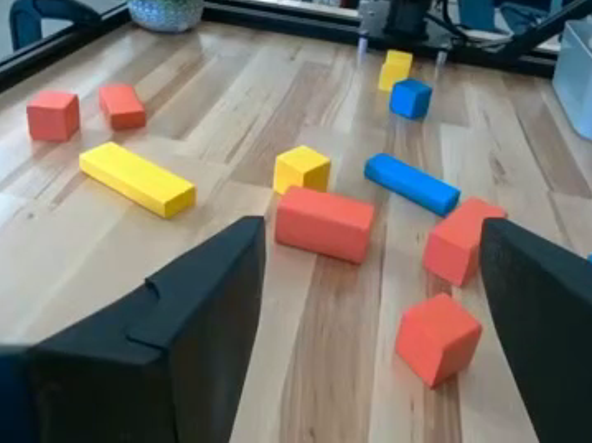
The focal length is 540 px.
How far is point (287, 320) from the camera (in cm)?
30.1
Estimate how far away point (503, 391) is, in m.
0.279
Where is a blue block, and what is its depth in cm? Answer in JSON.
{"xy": [386, 172], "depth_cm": 43.3}
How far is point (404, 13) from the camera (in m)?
0.716
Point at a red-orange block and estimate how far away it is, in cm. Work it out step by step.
Location: (437, 336)
Opposite edges: (408, 310), (465, 367)
Size in the image = sqrt((465 - 408)^2 + (367 - 310)^2) = 81 px
Real size: about 4.3 cm
Depth = focal length * real size / size in the image = 540 * 4.3 / 81 = 28.7 cm
